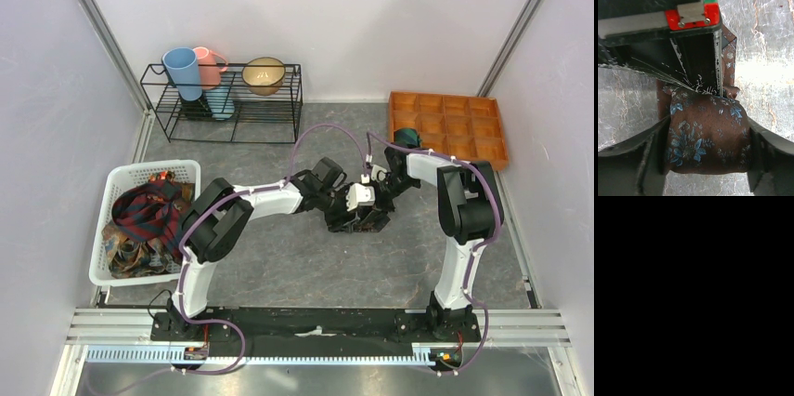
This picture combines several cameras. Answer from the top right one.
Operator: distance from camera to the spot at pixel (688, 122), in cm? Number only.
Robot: 11.0
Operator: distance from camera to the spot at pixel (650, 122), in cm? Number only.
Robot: 16.3
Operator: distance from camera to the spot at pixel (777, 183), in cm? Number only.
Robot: 6.7
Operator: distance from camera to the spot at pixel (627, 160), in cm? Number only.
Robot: 6.6
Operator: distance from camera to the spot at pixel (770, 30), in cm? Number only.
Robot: 15.6
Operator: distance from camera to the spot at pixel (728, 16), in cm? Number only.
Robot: 15.8
